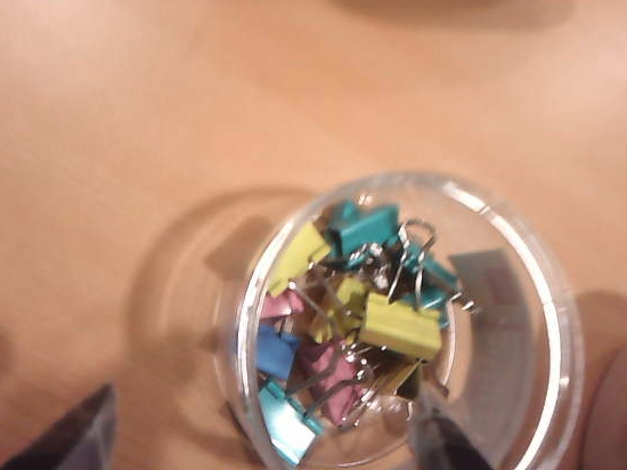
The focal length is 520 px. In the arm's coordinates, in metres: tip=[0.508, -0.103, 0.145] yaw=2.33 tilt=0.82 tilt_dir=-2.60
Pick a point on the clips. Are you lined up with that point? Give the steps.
Clips: pixel (397, 324)
Spot straight below the gripper: (239, 387)
Offset right in the image ≈ 0.052 m
Offset up in the image ≈ 0.018 m
Image right, in the arm's axes = (cos(yaw), sin(yaw)) = (cos(2.33), sin(2.33)) = (-0.688, 0.725)
Image up, in the arm's axes = (-sin(yaw), cos(yaw)) = (-0.725, -0.688)
Move = offset right × image right + offset up × image up = 0.052 × (-0.688, 0.725) + 0.018 × (-0.725, -0.688) = (-0.049, 0.025) m
New position = tip + move = (0.508, -0.103) + (-0.049, 0.025) = (0.459, -0.078) m
Length of the move = √((-0.049)² + 0.025²) = 0.055 m
Lined up (within 0.02 m)? 0.055 ≥ 0.02, so no
